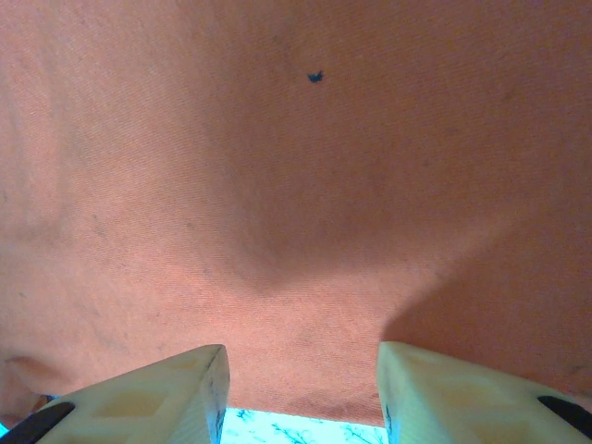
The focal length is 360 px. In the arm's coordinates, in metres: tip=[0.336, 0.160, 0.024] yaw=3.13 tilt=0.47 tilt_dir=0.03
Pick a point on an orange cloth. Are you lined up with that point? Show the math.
Orange cloth: at (198, 194)
Going straight down, the gripper lands at: (321, 329)
Error right in the picture ≈ -0.037 m
Error up in the picture ≈ 0.036 m
Picture right, in the arm's axes = (cos(yaw), sin(yaw)) = (cos(3.13), sin(3.13)) = (-1.000, 0.012)
Picture up, in the arm's axes = (-sin(yaw), cos(yaw)) = (-0.012, -1.000)
Move = error right × picture right + error up × picture up = -0.037 × (-1.000, 0.012) + 0.036 × (-0.012, -1.000) = (0.037, -0.036) m
Goal = tip + move = (0.336, 0.160) + (0.037, -0.036) = (0.373, 0.124) m
Length of the move = √(0.037² + (-0.036)²) = 0.052 m
Lined up (within 0.02 m)? 0.052 ≥ 0.02, so no
